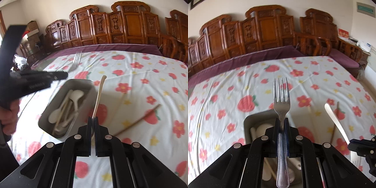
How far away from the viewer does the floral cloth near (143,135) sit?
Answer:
7.2 in
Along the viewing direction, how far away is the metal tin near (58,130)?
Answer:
9.5 in
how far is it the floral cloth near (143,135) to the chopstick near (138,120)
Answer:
1.8 in
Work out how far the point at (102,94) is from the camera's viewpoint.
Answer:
12.2 in
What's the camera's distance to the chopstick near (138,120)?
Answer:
8.4 in
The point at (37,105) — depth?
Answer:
13.9 in
